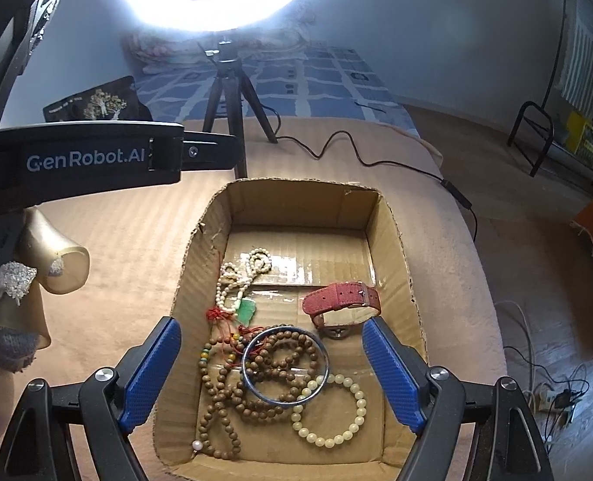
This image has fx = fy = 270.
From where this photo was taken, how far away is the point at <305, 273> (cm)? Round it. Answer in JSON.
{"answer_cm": 26}
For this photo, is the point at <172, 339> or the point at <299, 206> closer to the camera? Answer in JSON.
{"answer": "point at <172, 339>"}
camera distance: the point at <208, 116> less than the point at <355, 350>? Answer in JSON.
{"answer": false}
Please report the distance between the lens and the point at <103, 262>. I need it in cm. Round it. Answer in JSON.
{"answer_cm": 27}
